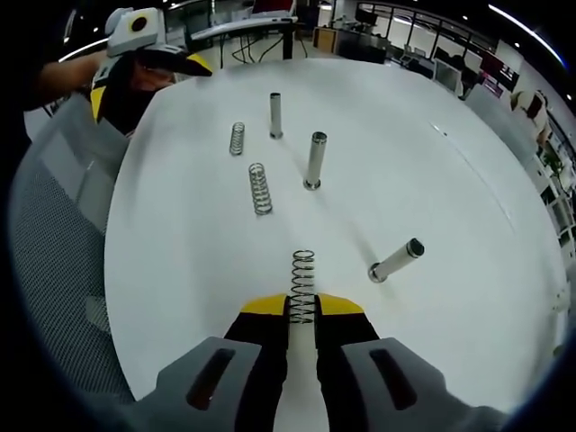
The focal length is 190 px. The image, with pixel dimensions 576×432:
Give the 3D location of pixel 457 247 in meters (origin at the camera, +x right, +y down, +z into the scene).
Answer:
(0.178, 0.039, 0.151)

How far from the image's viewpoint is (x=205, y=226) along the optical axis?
156 mm

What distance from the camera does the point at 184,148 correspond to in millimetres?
213

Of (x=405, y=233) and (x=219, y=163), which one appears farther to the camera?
(x=219, y=163)

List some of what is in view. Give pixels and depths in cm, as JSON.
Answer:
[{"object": "spring", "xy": [303, 273], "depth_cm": 14.0}]

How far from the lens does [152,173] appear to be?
0.190 meters

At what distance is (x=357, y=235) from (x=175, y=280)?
16.0 centimetres

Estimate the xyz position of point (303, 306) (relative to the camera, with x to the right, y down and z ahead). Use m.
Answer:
(0.005, 0.063, 0.118)

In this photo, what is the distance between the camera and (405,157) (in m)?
0.221

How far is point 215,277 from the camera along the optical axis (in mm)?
133

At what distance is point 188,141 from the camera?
222 millimetres

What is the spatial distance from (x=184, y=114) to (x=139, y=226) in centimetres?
22.6

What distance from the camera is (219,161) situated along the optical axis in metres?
0.200

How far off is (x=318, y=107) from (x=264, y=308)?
0.292 m

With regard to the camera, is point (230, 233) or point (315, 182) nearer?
point (230, 233)

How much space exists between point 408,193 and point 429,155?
0.114 metres

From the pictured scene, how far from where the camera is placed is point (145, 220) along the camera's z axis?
154 millimetres

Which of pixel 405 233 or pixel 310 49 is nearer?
pixel 405 233
